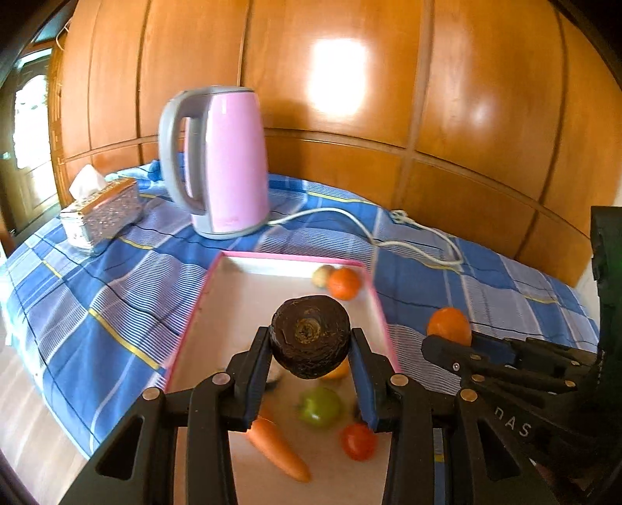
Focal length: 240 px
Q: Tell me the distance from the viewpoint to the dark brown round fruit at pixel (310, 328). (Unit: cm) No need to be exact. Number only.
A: 11
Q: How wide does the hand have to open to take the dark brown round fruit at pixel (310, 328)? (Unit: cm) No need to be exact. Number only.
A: 4
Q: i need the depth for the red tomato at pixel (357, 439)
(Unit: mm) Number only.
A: 140
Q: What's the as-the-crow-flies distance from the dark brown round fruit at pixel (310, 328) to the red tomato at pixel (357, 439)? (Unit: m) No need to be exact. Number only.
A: 0.11
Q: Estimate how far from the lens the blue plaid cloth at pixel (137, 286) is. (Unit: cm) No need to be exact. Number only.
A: 27
